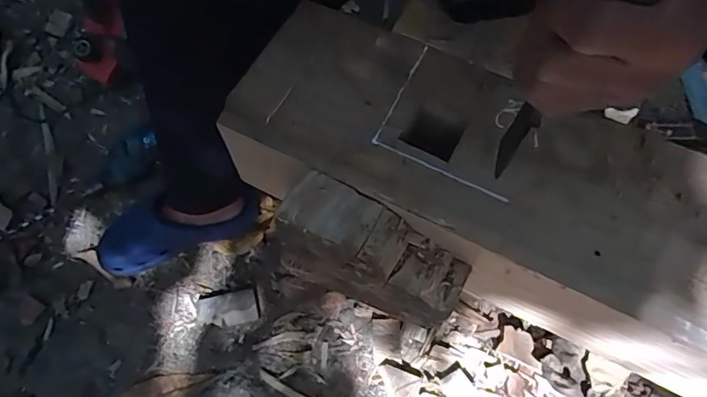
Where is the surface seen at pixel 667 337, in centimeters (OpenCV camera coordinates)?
(24.1, 10.6, 37.9)

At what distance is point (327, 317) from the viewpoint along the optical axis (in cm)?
77.2

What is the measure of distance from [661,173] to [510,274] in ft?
0.512

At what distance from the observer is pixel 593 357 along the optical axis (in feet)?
2.299

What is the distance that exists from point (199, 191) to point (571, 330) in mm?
532

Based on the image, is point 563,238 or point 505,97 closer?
point 563,238

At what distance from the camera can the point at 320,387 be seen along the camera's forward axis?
0.736m

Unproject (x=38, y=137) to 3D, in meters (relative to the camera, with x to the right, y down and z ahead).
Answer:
(-0.574, -0.112, 0.902)

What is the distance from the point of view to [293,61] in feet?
1.566

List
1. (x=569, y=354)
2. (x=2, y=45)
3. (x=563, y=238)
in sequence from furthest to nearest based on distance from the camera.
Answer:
(x=2, y=45), (x=569, y=354), (x=563, y=238)

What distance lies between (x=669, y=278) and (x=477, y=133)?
0.191 metres

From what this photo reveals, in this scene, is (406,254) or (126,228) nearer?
(406,254)

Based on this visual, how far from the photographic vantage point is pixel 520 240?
40.3 cm

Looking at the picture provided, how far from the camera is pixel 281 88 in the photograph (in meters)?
0.463

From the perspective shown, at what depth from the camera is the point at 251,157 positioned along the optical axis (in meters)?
0.483

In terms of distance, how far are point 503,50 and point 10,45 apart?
37.98 inches

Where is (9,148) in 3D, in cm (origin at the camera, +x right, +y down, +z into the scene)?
(-62.6, -9.1, 90.0)

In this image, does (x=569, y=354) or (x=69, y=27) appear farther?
(x=69, y=27)

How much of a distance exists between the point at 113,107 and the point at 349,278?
2.231ft

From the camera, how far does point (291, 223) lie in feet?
1.360

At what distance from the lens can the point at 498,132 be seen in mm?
448

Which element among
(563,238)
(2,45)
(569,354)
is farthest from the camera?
(2,45)

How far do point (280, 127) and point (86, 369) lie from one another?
558 mm
